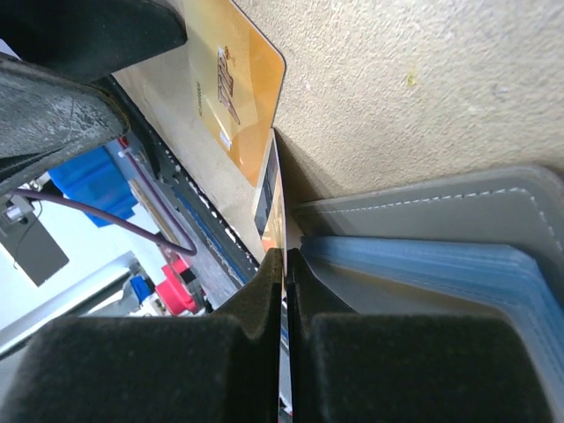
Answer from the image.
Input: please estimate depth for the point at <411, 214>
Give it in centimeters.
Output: Approximately 8.6 cm.
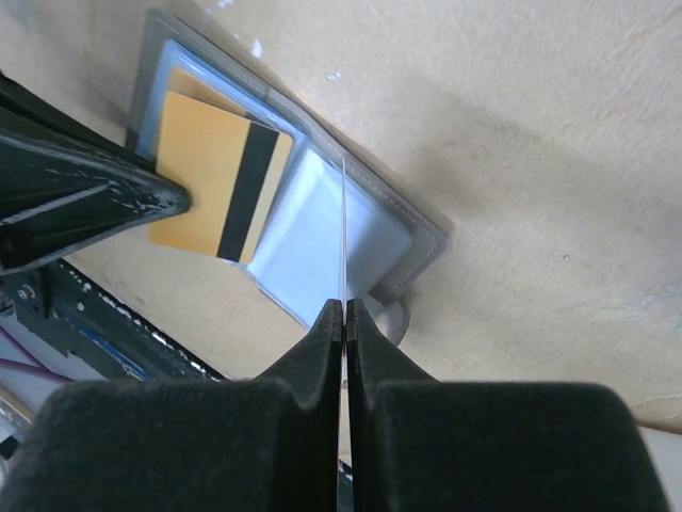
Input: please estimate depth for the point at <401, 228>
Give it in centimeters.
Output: Approximately 18.8 cm.
